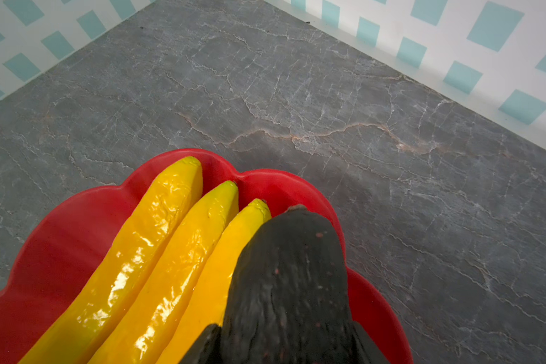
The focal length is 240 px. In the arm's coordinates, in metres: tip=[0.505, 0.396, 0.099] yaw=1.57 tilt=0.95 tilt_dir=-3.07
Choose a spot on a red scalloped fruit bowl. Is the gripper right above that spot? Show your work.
Red scalloped fruit bowl: pixel (67, 245)
Where the gripper would land: (281, 340)
Offset right in the picture ≈ -0.157 m
Offset up in the picture ≈ 0.057 m
Picture right, in the arm's axes = (cos(yaw), sin(yaw)) = (cos(1.57), sin(1.57)) = (0.001, 1.000)
Picture up, in the arm's axes = (-sin(yaw), cos(yaw)) = (-1.000, 0.001)
Move = offset right * picture right + offset up * picture up = -0.157 * (0.001, 1.000) + 0.057 * (-1.000, 0.001) = (-0.057, -0.157) m
Target = tip + move = (0.505, 0.396) + (-0.057, -0.157) = (0.448, 0.239) m
Distance to move = sqrt((-0.057)^2 + (-0.157)^2) = 0.167 m
Lined up (within 0.02 m)? 0.167 >= 0.02, so no
